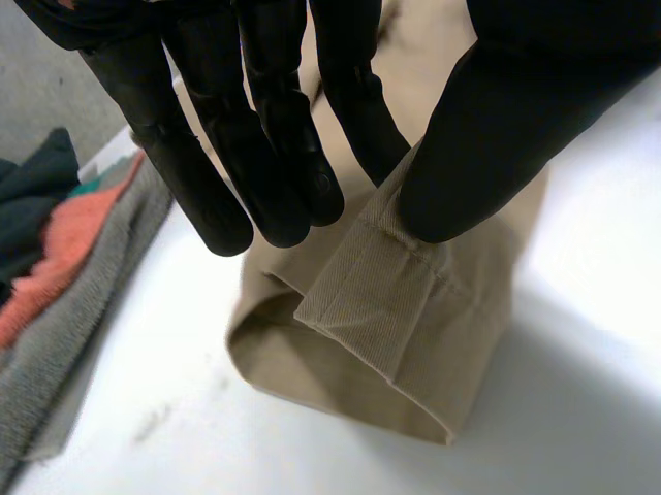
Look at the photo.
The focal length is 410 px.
How far is point x=118, y=229 from me, looking through this camera?
Answer:
~30.9 cm
6 cm — is point x=518, y=428 closer than that to the camera?
Answer:
no
Straight-line distance, point x=155, y=337 to point x=102, y=343?
Answer:
~5.3 cm
